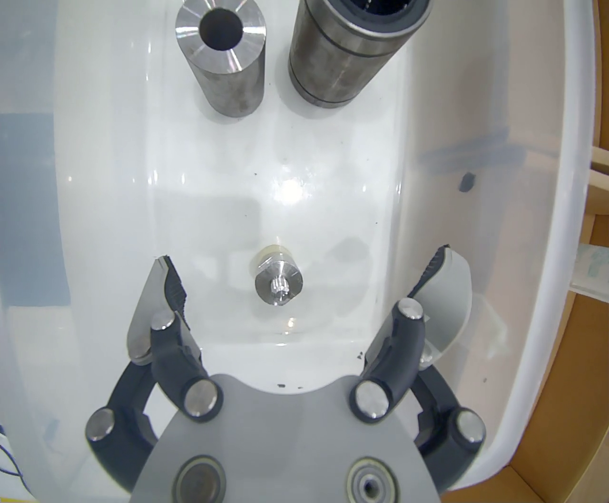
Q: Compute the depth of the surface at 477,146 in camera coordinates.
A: About 11.0 centimeters
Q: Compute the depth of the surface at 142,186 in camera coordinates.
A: About 14.3 centimeters
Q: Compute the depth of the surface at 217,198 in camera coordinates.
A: About 15.2 centimeters
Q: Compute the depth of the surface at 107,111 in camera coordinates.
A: About 13.0 centimeters
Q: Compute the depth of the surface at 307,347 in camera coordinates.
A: About 18.2 centimeters
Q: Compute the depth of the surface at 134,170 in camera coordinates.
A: About 14.0 centimeters
